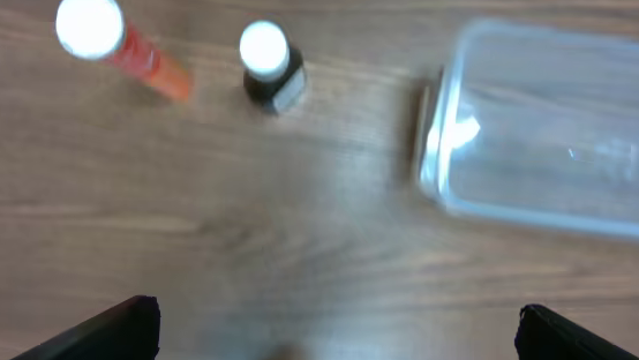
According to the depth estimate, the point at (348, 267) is 13.6 inches from the camera.
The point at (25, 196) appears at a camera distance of 13.5 inches.
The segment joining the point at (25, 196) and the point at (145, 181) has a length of 4.2 inches.
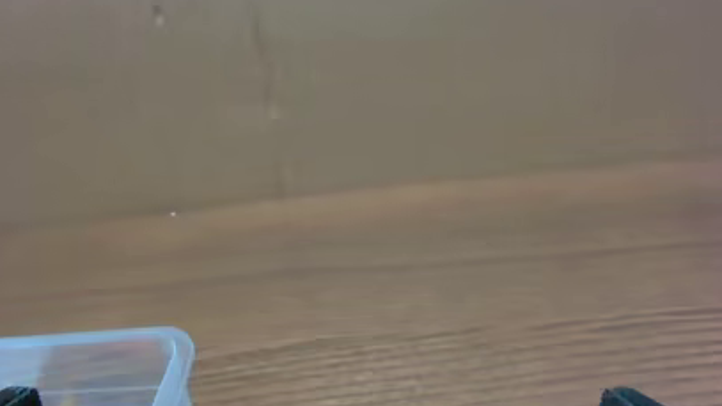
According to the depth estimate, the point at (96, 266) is 21.7 inches from the camera.
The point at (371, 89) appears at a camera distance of 23.9 inches.
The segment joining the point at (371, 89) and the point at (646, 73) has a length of 10.8 inches.
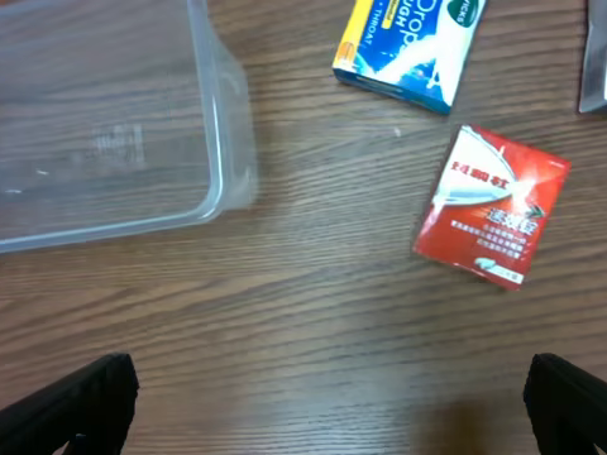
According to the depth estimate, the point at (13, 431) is 2.5 inches from the camera.
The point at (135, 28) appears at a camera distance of 12.9 inches.
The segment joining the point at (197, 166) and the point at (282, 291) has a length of 4.6 inches.
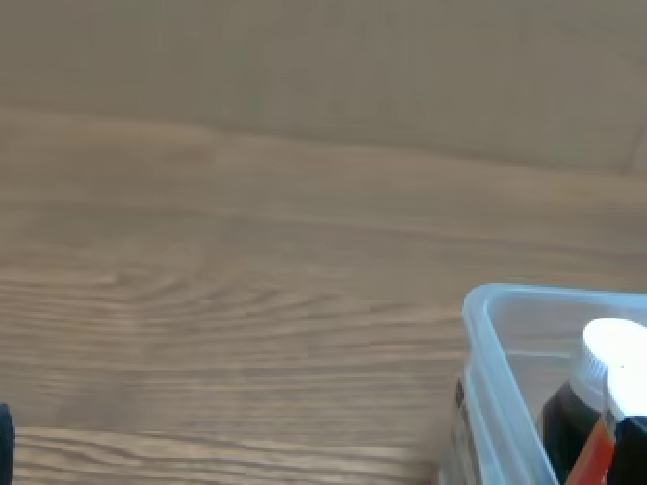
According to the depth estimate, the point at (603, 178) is 25.2 inches from the camera.
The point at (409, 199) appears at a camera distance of 21.2 inches.
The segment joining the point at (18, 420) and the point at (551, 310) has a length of 9.7 inches.
